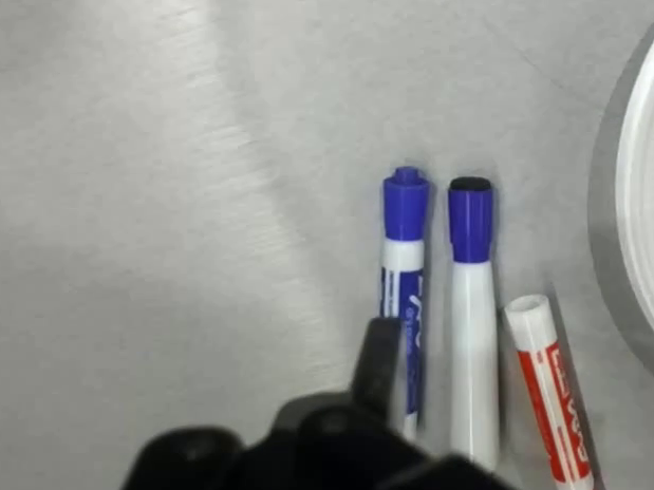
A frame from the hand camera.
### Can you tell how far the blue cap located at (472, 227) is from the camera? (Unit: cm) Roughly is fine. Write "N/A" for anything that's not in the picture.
30

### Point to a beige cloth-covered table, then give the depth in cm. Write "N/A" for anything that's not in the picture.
N/A

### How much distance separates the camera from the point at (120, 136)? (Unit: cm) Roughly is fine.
33

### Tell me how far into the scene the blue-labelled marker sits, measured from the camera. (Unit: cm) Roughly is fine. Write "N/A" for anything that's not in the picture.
31

